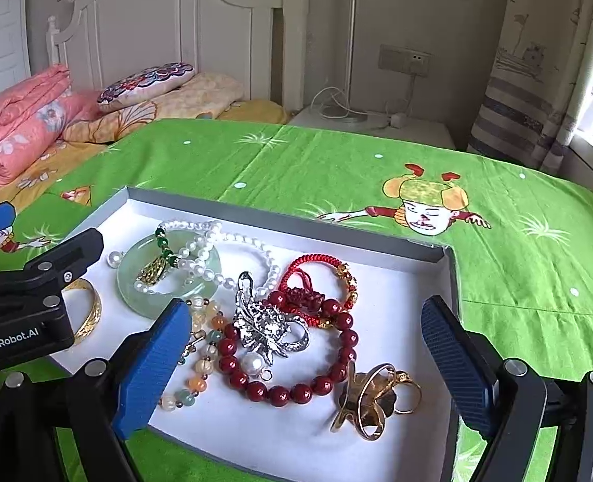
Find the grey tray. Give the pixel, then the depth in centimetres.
(304, 225), 23.2 centimetres
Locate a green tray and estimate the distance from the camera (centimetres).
I can't tell, because I don't see any green tray.
